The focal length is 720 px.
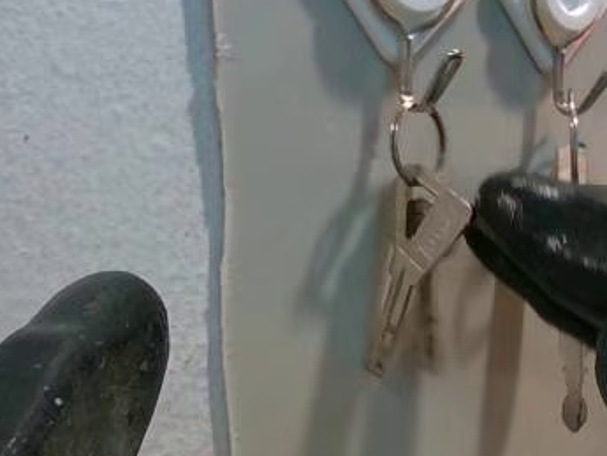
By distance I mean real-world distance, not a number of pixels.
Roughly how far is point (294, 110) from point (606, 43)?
0.121 meters

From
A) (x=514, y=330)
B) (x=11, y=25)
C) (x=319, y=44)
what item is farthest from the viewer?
(x=514, y=330)

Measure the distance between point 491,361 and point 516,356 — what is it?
0.011 metres

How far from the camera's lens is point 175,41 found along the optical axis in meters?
0.169

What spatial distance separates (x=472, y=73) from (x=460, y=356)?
8.8cm

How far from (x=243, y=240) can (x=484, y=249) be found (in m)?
0.070

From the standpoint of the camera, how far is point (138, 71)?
16.6cm

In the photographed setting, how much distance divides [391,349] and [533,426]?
78 mm

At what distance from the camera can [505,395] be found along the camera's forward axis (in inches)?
9.45

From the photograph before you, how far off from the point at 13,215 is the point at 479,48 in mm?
135

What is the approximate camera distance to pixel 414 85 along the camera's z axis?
20.0 cm

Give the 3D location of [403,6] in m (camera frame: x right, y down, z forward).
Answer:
(0.026, -0.057, 0.185)

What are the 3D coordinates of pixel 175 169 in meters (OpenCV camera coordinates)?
(-0.030, -0.014, 0.173)

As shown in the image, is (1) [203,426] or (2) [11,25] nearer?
(2) [11,25]

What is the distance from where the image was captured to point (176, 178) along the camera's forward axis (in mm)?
173

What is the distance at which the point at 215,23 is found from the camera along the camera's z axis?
0.171 m

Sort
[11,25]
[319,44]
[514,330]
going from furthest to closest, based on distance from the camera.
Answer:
[514,330] → [319,44] → [11,25]

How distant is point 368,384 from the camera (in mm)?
208

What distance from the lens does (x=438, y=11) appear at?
19.3 centimetres

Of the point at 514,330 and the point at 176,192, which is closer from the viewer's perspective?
the point at 176,192

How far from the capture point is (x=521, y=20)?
0.214m

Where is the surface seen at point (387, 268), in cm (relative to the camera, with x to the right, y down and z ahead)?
(2.4, 1.2, 20.4)
